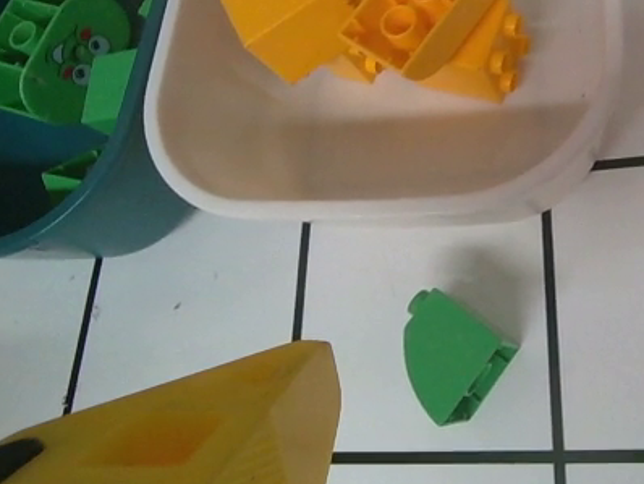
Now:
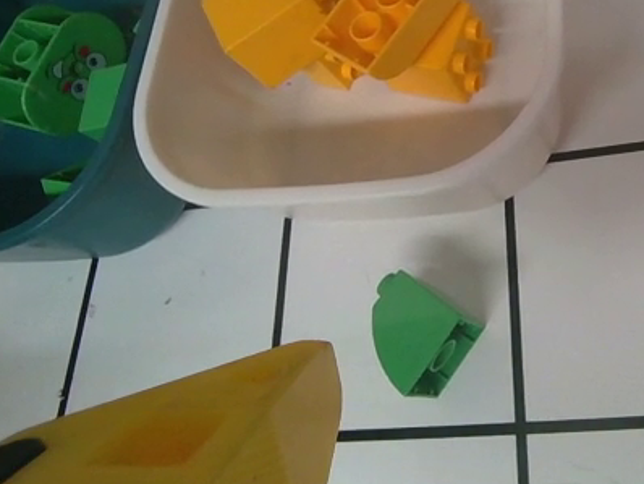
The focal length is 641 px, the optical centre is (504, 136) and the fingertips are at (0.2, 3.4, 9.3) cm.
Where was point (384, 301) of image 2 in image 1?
[417, 321]
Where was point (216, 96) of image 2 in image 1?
[229, 88]
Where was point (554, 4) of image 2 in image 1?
[612, 6]
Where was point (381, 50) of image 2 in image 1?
[416, 49]
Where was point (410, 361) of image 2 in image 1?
[445, 388]
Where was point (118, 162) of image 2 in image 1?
[127, 162]
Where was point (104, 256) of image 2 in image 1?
[109, 256]
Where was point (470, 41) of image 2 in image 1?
[508, 37]
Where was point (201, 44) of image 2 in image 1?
[215, 33]
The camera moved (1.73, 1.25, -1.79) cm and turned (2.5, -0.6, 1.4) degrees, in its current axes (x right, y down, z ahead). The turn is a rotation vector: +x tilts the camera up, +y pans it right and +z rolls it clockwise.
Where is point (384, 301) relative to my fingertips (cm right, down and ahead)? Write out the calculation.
In image 1: (417, 321)
Lens distortion: small
Corrected for the turn = (417, 321) rotated by (-2.5, 0.6, -1.4) degrees = (428, 353)
Shift in y = 353 − 301 = 52 px
Pixels from centre = 353 − 136 = 217 px
Depth = (focal length × move down − pixels from centre × move ahead) ÷ shift = (641 × 1.25 − 217 × (-1.79)) ÷ 52 = (801.25 − (-388.43)) ÷ 52 = 1189.68 ÷ 52 = 22.9 cm
Right of the camera = (x − centre x) × depth ÷ focal length = (384 − 504) × 22.9 ÷ 641 = -4.3 cm
Down from the camera = (y − centre y) × depth ÷ focal length = (301 − 136) × 22.9 ÷ 641 = 5.9 cm
Offset = (right, down, depth) − fingertips = (-4.3, 5.9, 22.9) − (0.2, 3.4, 9.3) = (-4.5, 2.5, 13.6) cm
Between the fingers? no
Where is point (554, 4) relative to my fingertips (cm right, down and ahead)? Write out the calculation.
In image 1: (612, 6)
Lens distortion: small
Corrected for the turn = (612, 6) rotated by (-2.5, 0.6, -1.4) degrees = (615, 32)
Shift in x = 615 − 554 = 61 px
Pixels from centre = 615 − 504 = 111 px
Depth = (focal length × move right − pixels from centre × move ahead) ÷ shift = (641 × 1.73 − 111 × (-1.79)) ÷ 61 = (1108.93 − (-198.69)) ÷ 61 = 1307.62 ÷ 61 = 21.4 cm
Right of the camera = (x − centre x) × depth ÷ focal length = (554 − 504) × 21.4 ÷ 641 = 1.7 cm
Down from the camera = (y − centre y) × depth ÷ focal length = (4 − 136) × 21.4 ÷ 641 = -4.4 cm
Offset = (right, down, depth) − fingertips = (1.7, -4.4, 21.4) − (0.2, 3.4, 9.3) = (1.5, -7.8, 12.1) cm
Between the fingers? no
